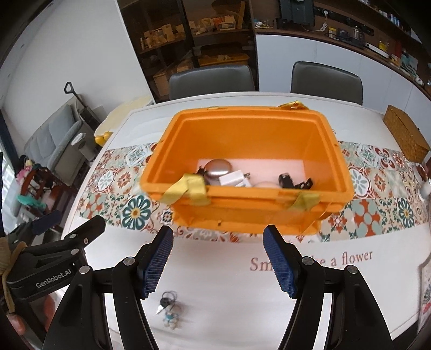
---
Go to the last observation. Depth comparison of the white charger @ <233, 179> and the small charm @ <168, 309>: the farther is the white charger.
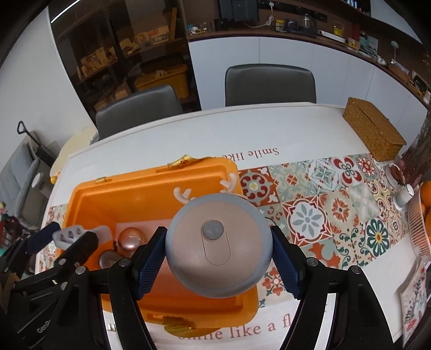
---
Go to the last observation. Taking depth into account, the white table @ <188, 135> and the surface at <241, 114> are 18.6 centimeters apart.
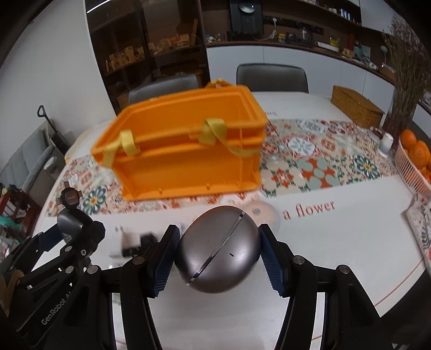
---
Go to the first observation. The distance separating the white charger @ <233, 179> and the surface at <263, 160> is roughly 10.6 centimeters.
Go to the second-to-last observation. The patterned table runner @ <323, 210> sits 30.0 centimeters from the camera.
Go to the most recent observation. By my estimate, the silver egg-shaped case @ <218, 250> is 9.0 centimeters from the camera.
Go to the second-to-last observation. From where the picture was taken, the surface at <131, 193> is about 23.3 centimeters away.
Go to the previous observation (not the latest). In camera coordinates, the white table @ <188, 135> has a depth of 48.3 centimeters.
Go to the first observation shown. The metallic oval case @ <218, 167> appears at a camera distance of 35.1 centimeters.
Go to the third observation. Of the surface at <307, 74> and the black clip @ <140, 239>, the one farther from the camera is the surface at <307, 74>.
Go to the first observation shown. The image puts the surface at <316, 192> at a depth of 16.5 centimeters.
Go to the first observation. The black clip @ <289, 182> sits 30.1 centimeters from the camera.
